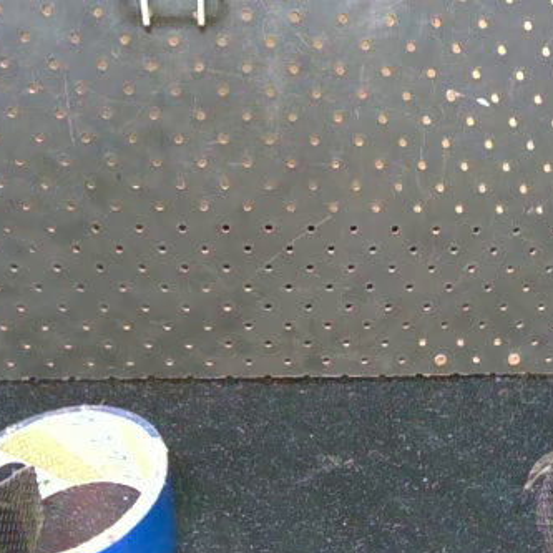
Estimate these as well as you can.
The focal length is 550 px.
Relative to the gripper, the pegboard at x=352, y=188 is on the right.
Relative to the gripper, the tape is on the left.
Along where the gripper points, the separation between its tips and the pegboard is 0.241m.
